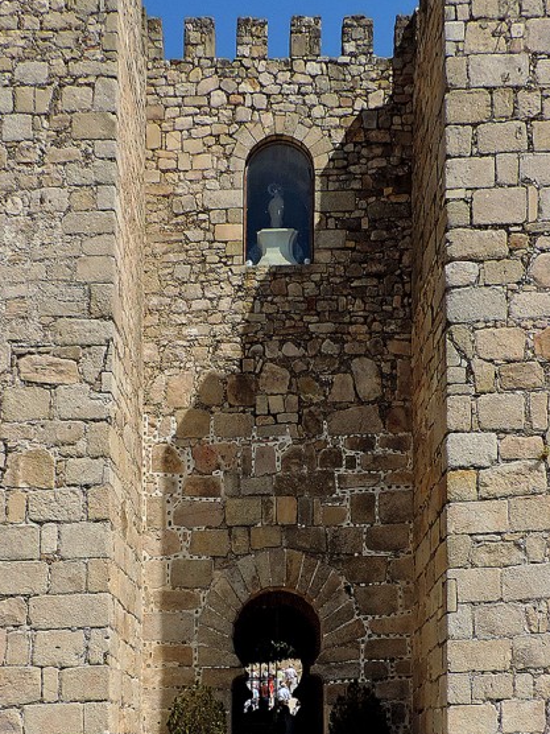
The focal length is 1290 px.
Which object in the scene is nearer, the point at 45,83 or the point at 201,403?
the point at 45,83

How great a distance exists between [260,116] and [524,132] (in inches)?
132

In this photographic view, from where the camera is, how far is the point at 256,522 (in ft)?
37.2

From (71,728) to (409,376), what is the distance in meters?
4.49

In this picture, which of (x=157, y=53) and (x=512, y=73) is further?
(x=157, y=53)

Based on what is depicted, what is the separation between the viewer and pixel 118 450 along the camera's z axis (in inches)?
382

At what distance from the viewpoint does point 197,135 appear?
1215 centimetres

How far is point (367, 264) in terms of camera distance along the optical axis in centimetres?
1186

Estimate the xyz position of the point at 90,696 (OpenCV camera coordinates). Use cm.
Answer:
(-126, 225, 878)

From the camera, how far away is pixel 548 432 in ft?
29.7

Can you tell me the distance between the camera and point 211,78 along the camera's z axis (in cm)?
1225

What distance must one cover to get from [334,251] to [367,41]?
7.00 feet

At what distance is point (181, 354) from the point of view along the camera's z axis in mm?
11699

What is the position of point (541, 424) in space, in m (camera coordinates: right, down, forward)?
(1.87, 0.40, 9.07)

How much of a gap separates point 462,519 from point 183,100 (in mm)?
5292

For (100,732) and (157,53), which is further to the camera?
(157,53)

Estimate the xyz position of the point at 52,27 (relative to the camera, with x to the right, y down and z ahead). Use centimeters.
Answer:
(-170, -259, 992)

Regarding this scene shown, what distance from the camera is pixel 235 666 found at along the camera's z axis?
36.5ft

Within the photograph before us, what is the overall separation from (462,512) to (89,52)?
14.6ft

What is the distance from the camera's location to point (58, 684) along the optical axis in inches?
347

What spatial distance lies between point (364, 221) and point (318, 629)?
374 centimetres
